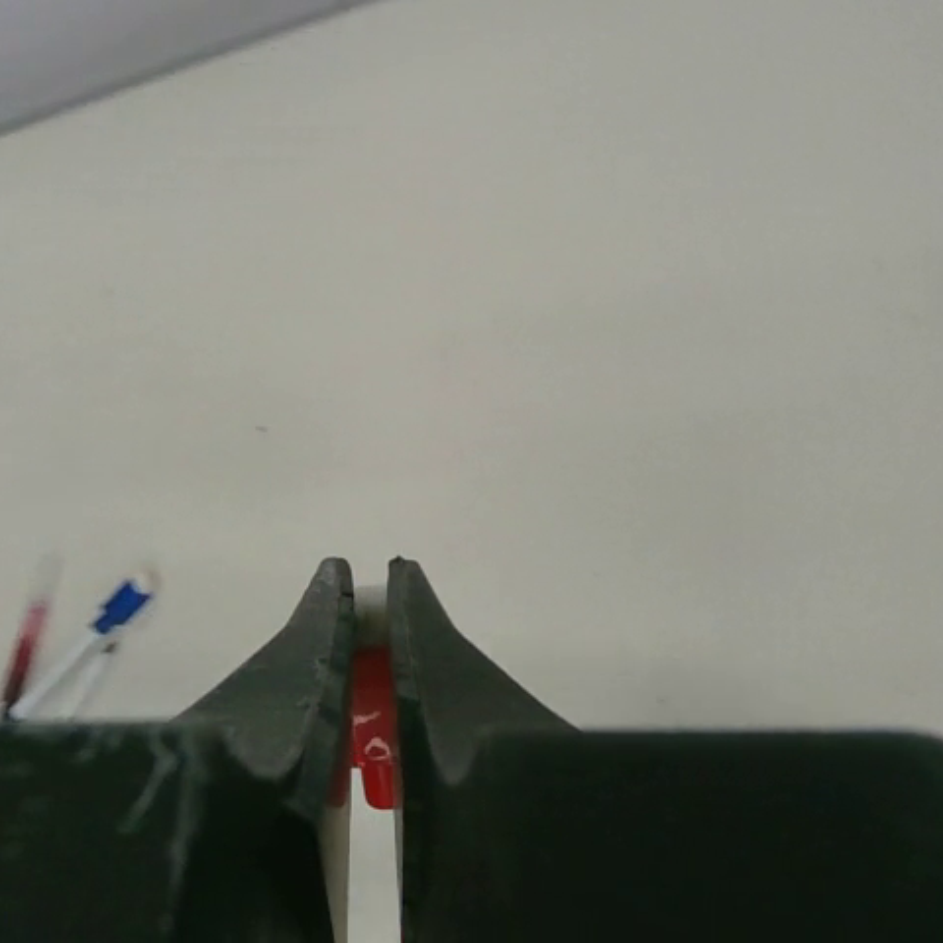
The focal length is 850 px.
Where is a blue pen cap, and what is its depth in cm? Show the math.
Position in the image: (134, 590)
Edges: (95, 632), (154, 573)
Size in the image = √((154 - 95)² + (632 - 573)²) = 83 px
Actual size ≈ 4.3 cm
Depth = focal length × actual size / size in the image = 850 × 4.3 / 83 = 44.0 cm
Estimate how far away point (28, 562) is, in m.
0.50
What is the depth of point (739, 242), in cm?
38.3
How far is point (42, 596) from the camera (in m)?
0.49
